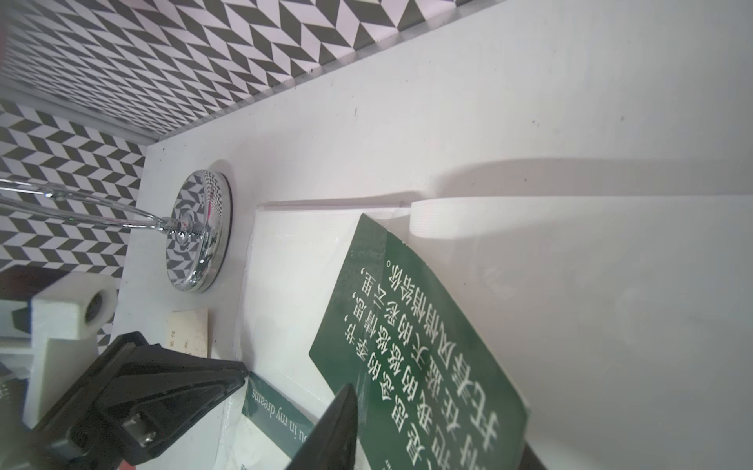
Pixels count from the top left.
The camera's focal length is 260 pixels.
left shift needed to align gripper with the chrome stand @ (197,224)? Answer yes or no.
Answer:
yes
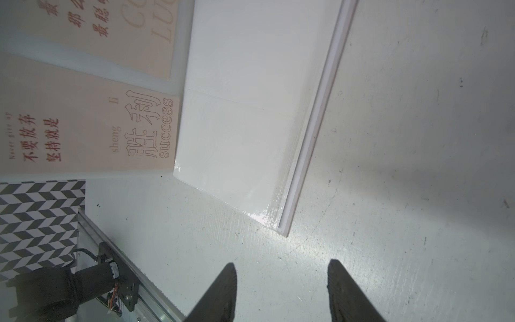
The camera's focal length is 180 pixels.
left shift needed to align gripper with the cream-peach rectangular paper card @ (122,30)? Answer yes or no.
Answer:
yes
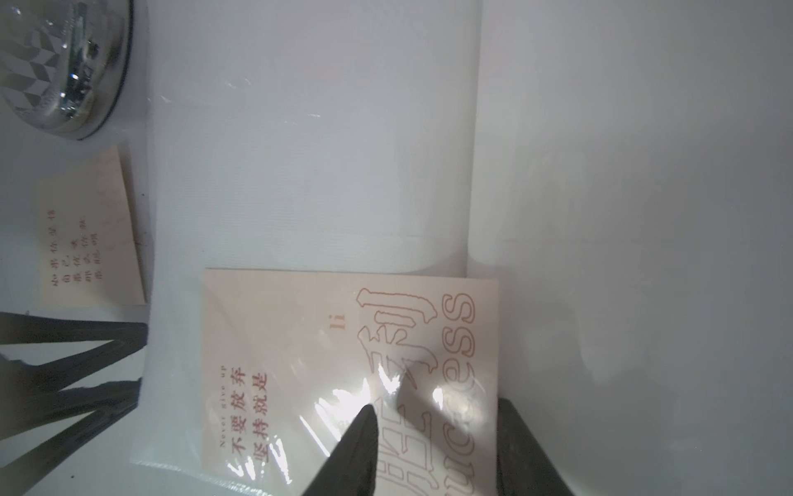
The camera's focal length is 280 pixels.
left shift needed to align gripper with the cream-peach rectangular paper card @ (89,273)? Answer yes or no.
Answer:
yes
